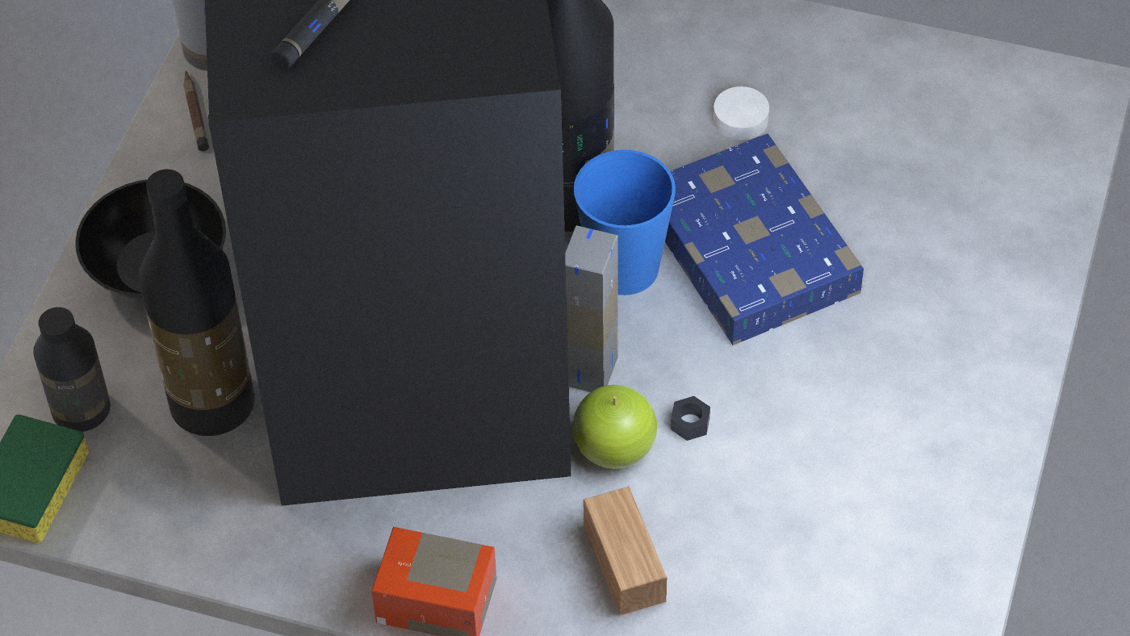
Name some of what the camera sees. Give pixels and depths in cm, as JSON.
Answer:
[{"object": "block", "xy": [625, 550], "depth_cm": 218.0}, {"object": "pencil", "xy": [195, 114], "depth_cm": 252.0}]

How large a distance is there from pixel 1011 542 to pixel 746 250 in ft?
1.189

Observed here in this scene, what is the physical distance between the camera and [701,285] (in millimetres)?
2373

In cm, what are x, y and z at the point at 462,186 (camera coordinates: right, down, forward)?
(-7.6, -9.7, 194.8)

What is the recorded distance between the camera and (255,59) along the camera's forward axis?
189.7 centimetres

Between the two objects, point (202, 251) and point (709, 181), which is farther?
point (709, 181)

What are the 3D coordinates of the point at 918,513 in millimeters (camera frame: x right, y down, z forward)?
(303, 168, 2245)

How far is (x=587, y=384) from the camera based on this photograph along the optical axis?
2.319 meters

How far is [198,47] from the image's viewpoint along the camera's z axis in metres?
2.541

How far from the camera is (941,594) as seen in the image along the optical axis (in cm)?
219.7

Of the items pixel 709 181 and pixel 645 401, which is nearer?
pixel 645 401

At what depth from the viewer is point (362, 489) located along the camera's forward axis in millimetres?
2255

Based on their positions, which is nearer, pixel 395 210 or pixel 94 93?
pixel 395 210

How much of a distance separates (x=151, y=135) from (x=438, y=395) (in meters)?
0.523

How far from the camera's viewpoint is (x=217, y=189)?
247.6 centimetres

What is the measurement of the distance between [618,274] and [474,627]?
0.380 metres

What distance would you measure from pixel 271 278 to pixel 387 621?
0.339 metres

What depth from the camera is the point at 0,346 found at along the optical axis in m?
3.363
